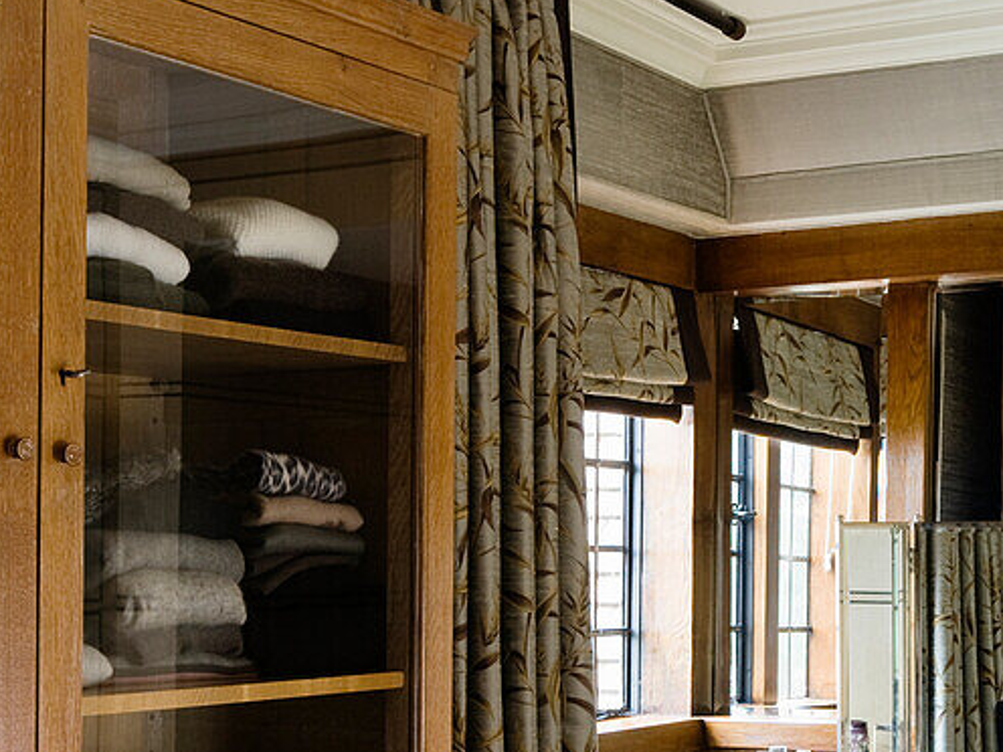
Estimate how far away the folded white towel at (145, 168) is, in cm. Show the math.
Endpoints: (86, 158), (191, 191)
Actual size ≈ 11.6 cm
Apparent size = √((191 - 86)² + (191 - 158)²) = 110 px
Focal length ≈ 1840 px
Depth = focal length · actual size / apparent size = 1840 · 11.6 / 110 = 194.0 cm
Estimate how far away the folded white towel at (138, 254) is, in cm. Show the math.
Endpoints: (86, 232), (189, 267)
Actual size ≈ 11.6 cm
Apparent size = √((189 - 86)² + (267 - 232)²) = 109 px
Depth = focal length · actual size / apparent size = 1840 · 11.6 / 109 = 195.8 cm
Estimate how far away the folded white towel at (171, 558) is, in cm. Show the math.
Endpoints: (99, 555), (243, 557)
Actual size ≈ 15.6 cm
Apparent size = √((243 - 99)² + (557 - 555)²) = 144 px
Depth = focal length · actual size / apparent size = 1840 · 15.6 / 144 = 199.3 cm
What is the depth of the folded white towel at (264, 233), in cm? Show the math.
Endpoints: (191, 219), (339, 239)
Actual size ≈ 17.3 cm
Apparent size = √((339 - 191)² + (239 - 219)²) = 149 px
Depth = focal length · actual size / apparent size = 1840 · 17.3 / 149 = 213.6 cm
